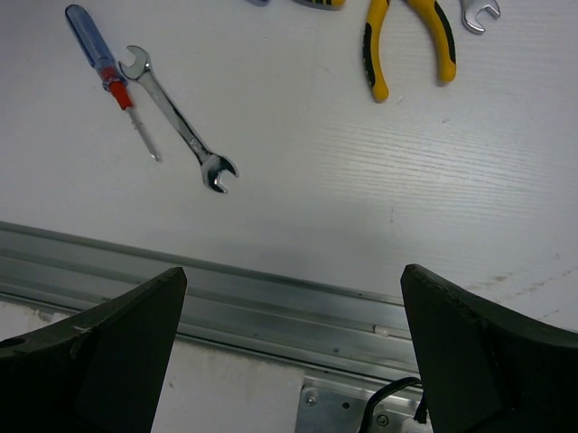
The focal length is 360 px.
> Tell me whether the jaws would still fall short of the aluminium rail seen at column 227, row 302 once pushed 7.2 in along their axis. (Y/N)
N
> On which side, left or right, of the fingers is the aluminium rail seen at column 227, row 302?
left
